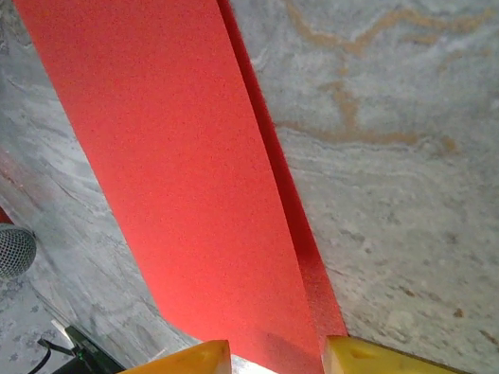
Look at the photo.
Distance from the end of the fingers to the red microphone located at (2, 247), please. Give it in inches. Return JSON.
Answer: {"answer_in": 13.2}
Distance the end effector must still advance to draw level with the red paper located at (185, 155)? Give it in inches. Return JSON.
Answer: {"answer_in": 1.1}
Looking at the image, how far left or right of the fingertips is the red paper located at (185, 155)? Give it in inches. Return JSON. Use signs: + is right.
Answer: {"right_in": -1.0}
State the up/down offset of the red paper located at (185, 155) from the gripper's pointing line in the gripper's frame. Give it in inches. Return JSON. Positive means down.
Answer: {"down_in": -1.7}
